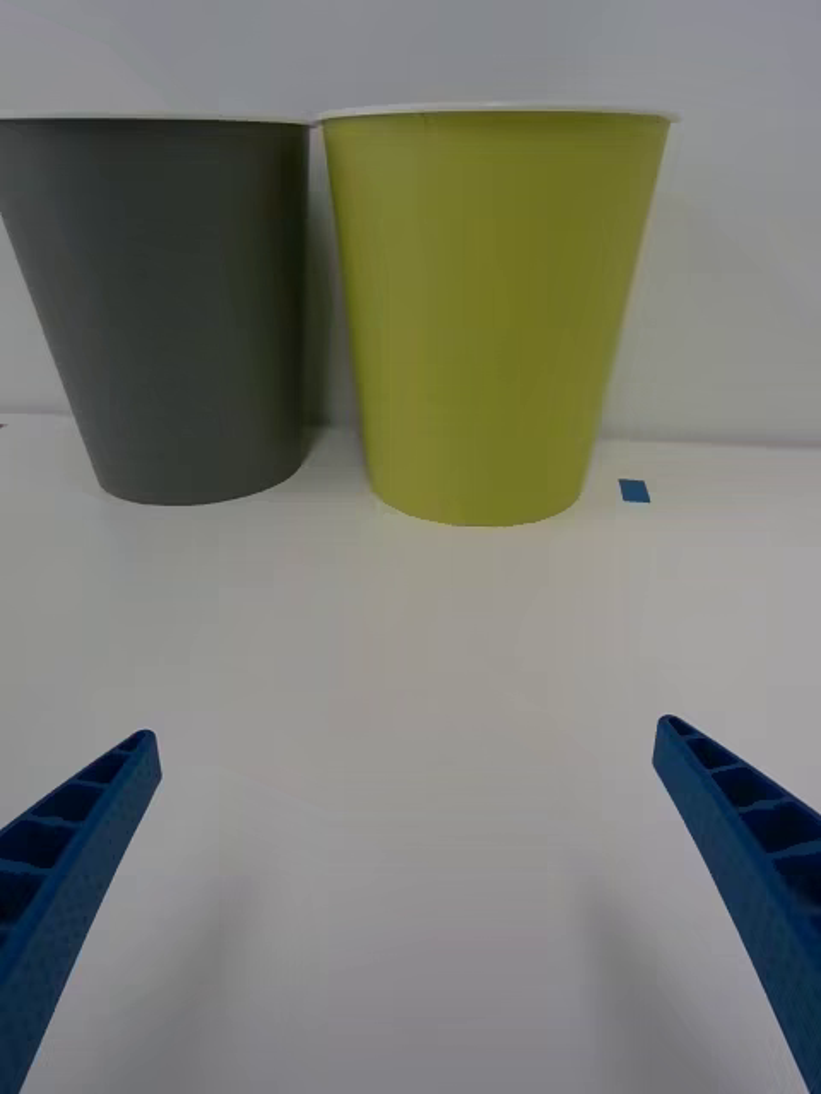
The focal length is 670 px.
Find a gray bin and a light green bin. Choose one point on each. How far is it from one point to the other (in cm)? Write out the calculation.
Gray bin: pixel (180, 310), depth ≈ 38.9 cm
Light green bin: pixel (488, 310), depth ≈ 35.7 cm
Gap across the image ≈ 17.6 cm
Depth gap = 38.9 - 35.7 = 3.2 cm
Total distance = sqrt(gap across the image^2 + depth gap^2) = sqrt(17.6^2 + 3.2^2) = 17.9 cm
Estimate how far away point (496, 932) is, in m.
0.21
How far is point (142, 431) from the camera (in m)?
0.43
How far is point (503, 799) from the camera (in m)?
0.25
